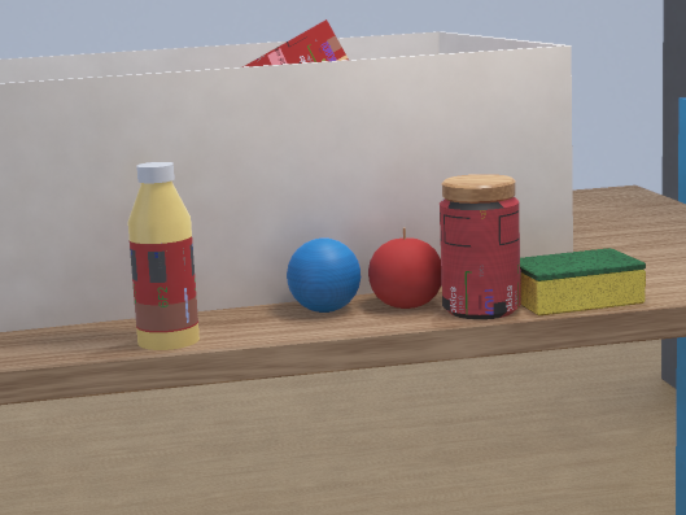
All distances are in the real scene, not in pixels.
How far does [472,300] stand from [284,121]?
0.236 m

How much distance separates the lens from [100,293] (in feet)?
3.628

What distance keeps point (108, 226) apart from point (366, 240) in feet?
0.785

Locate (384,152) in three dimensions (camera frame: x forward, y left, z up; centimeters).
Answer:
(113.9, -3.8, 9.7)

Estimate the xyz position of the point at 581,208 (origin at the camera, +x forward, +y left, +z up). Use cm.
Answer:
(151.9, -29.4, 6.1)

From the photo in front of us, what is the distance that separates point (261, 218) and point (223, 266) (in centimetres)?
5.6

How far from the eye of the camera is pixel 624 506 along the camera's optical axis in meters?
2.786

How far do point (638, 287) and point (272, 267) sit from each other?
32.9 cm

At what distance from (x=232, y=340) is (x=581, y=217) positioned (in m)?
0.583

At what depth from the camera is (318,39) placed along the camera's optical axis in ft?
4.288

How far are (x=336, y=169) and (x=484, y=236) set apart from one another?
16.8 cm

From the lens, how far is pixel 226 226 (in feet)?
3.673

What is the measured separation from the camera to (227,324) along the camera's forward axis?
1.083 metres

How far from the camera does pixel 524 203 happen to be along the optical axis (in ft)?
3.879

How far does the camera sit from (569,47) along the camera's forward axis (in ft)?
3.805

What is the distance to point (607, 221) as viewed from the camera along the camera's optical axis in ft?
4.715

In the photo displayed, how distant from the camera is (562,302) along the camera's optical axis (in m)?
1.066

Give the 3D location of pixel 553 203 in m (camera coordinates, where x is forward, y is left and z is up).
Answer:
(1.189, -0.202, 0.053)
